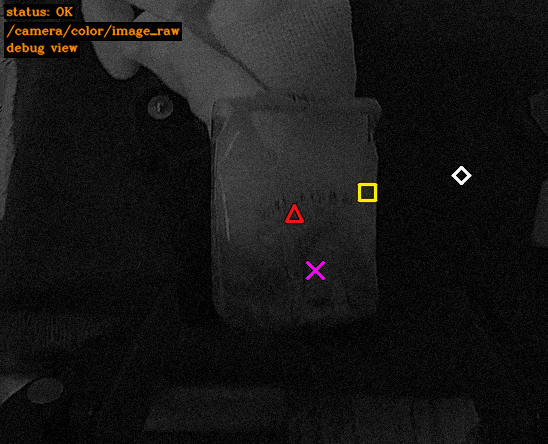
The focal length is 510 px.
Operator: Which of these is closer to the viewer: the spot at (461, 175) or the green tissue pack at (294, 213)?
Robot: the green tissue pack at (294, 213)
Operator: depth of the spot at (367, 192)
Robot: 16.5 cm
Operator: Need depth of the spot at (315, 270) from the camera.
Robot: 16.3 cm
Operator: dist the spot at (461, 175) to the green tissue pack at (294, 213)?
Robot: 9.4 cm
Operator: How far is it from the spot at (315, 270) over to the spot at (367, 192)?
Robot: 3.1 cm
